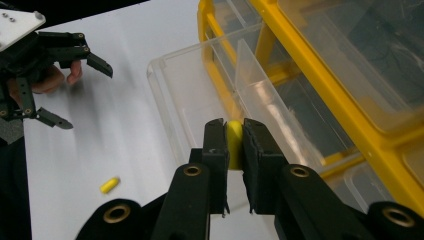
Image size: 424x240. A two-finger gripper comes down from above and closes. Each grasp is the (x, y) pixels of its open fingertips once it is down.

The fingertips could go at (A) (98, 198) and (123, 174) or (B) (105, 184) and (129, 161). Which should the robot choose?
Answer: A

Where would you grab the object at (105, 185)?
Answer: [[104, 177], [117, 193]]

